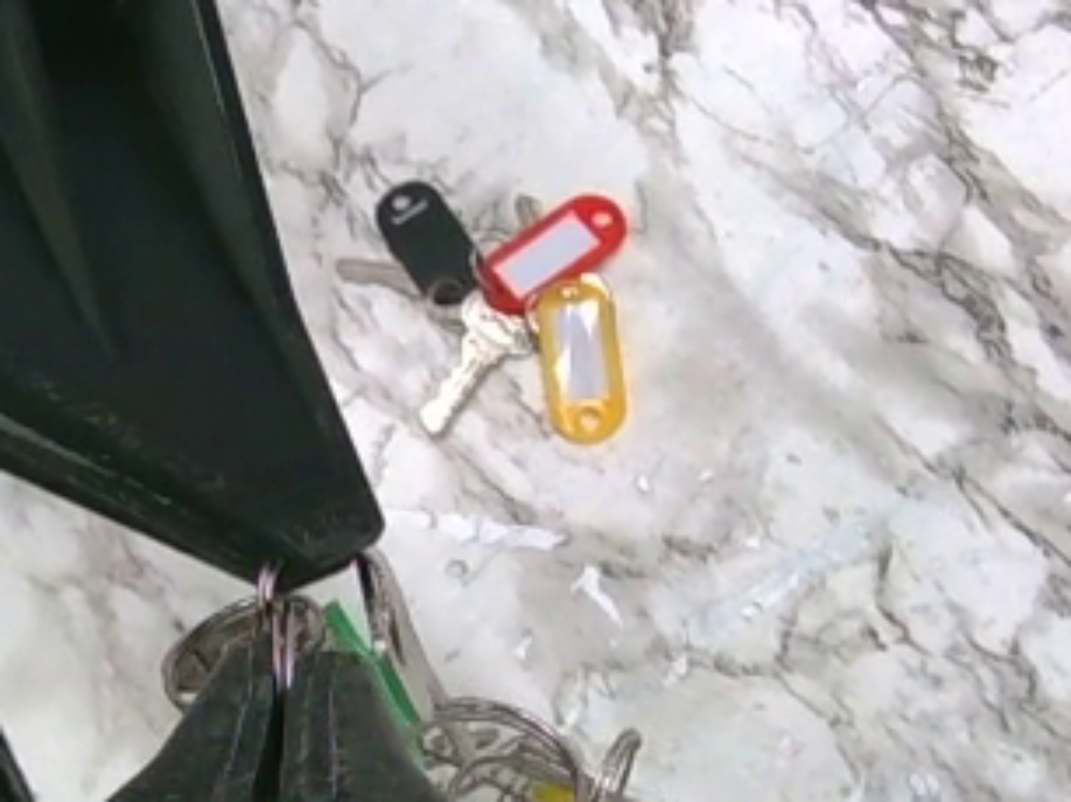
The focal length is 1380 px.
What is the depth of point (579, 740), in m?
0.375
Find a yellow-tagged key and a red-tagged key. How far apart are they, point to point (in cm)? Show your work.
Yellow-tagged key: at (586, 401), depth: about 39.8 cm
Red-tagged key: at (579, 232), depth: about 41.5 cm
Offset in the image plane: about 5.2 cm
Depth offset = 41.5 - 39.8 = 1.7 cm
Distance = sqrt(offset in the image plane^2 + depth offset^2) = sqrt(5.2^2 + 1.7^2) = 5.5 cm
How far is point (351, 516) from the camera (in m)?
0.162
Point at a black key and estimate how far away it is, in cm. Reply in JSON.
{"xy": [425, 232], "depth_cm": 43.1}
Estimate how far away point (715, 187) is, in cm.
41.0
